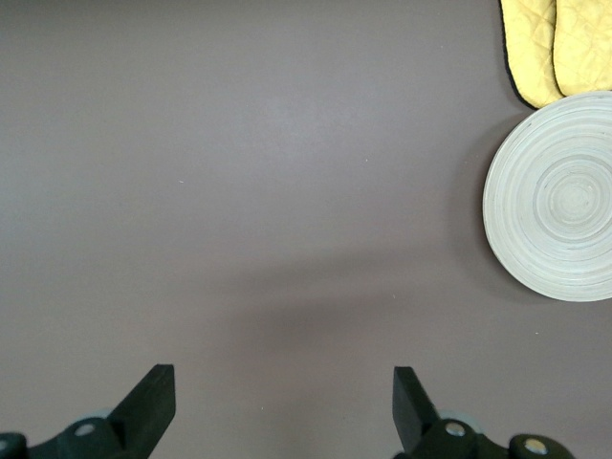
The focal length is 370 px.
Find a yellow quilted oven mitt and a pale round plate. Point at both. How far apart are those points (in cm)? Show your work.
Yellow quilted oven mitt: pixel (528, 18), depth ≈ 51.9 cm
Pale round plate: pixel (547, 201), depth ≈ 54.8 cm
Offset in the image plane ≈ 26.0 cm
Depth offset = 54.8 - 51.9 = 2.9 cm
Total distance = sqrt(offset in the image plane^2 + depth offset^2) = sqrt(26.0^2 + 2.9^2) = 26.2 cm
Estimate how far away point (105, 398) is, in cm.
61.2
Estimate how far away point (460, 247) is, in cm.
56.8
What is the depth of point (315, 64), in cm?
52.8
